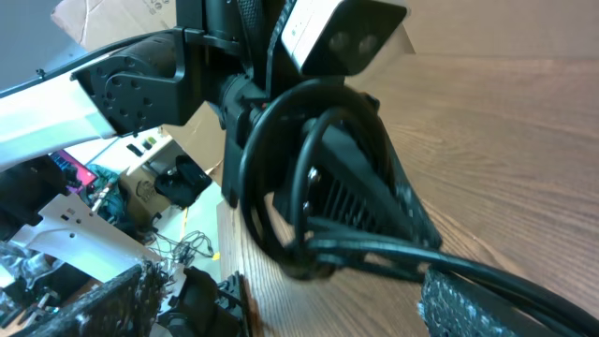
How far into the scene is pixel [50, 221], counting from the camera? The distance between the lens and pixel [50, 221] is 13.5 in.
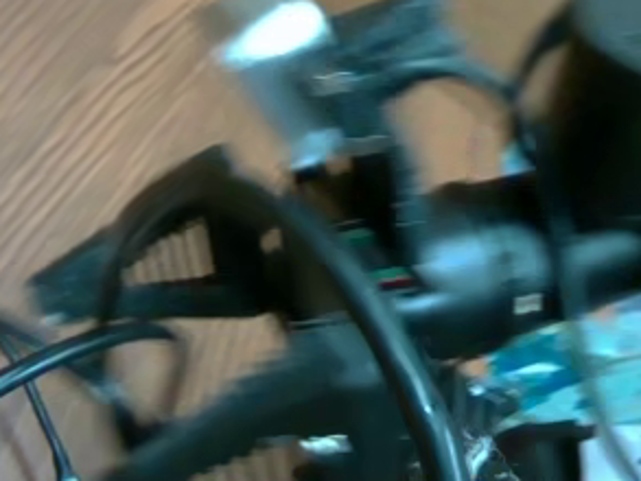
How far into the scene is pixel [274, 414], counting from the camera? The distance between the lens and pixel [274, 414] is 6.4 in.
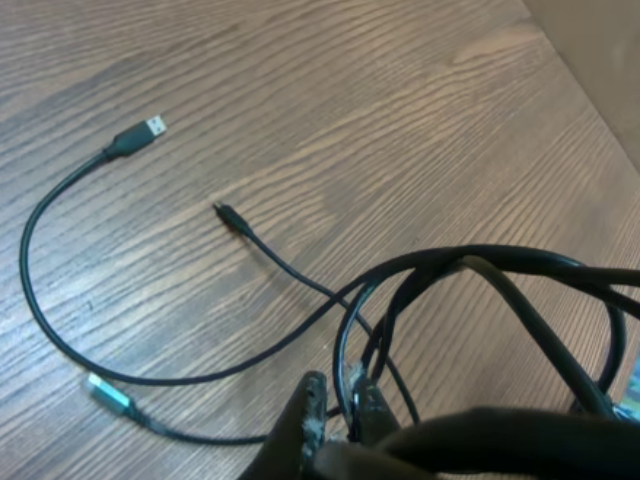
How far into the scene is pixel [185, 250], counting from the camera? The distance between the lens and pixel [185, 250] is 13.1 in.
